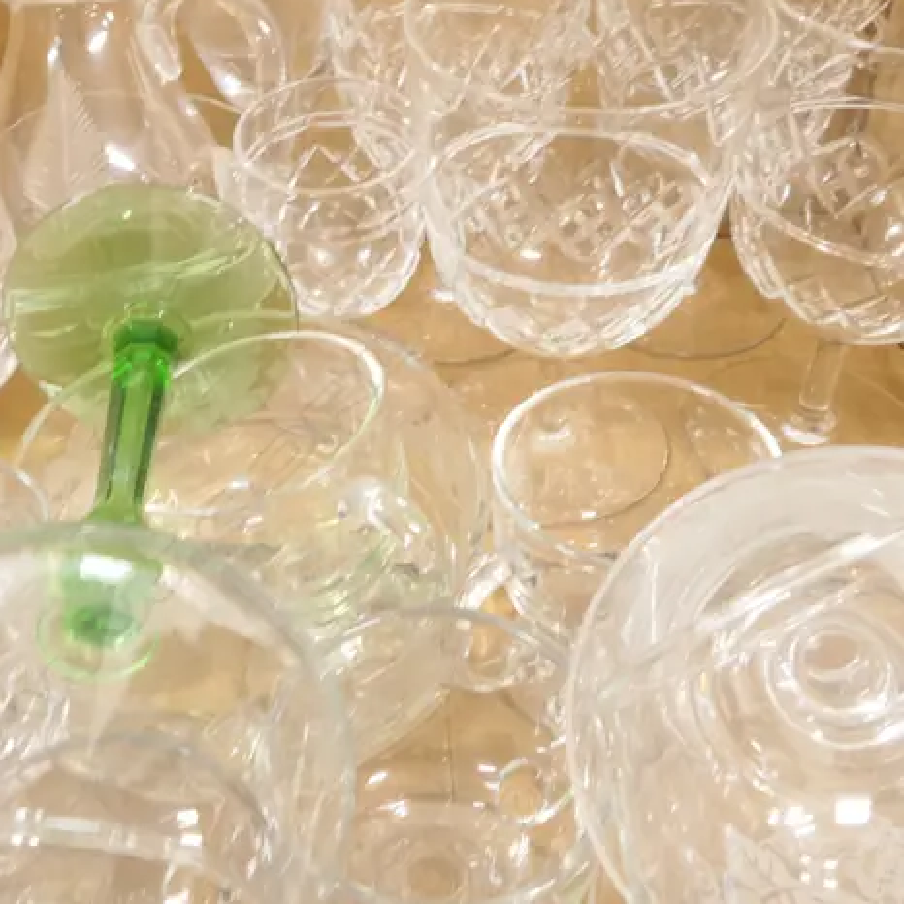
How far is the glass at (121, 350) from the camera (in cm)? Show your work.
Opposite edges: (269, 242), (62, 637)
Physical size ~ 8.2 cm
Apparent size = sqrt((269 - 62)**2 + (637 - 242)**2) = 446 px
Focal length ~ 1310 px
Distance from the camera = focal length * physical size / apparent size = 1310 * 8.2 / 446 = 24.1 cm
